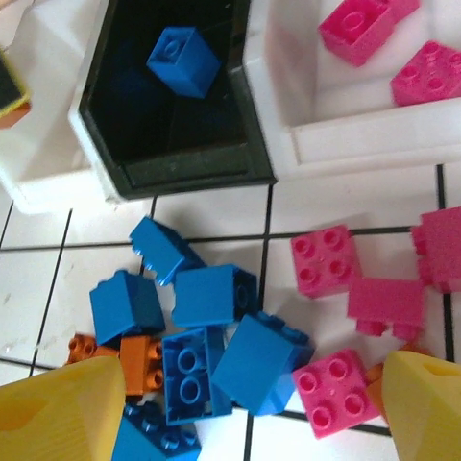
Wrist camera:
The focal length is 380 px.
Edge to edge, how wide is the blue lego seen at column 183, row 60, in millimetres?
About 49mm

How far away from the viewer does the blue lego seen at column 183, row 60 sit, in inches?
About 10.5in

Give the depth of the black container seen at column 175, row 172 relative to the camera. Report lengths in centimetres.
About 24.3cm

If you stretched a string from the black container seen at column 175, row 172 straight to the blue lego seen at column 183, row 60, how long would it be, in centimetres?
About 8.8cm

